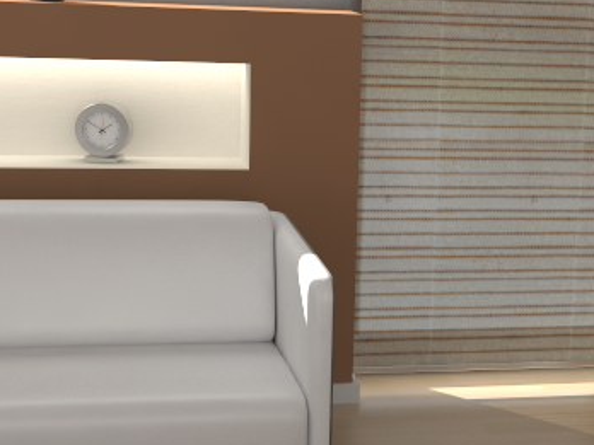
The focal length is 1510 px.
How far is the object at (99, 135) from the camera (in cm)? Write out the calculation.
Edge pixels: (102, 102), (102, 160)
Real size ≈ 17.4 cm
Apparent size = 160 − 102 = 58 px
Distance = focal length × real size / apparent size = 1510 × 17.4 / 58 = 453.0 cm
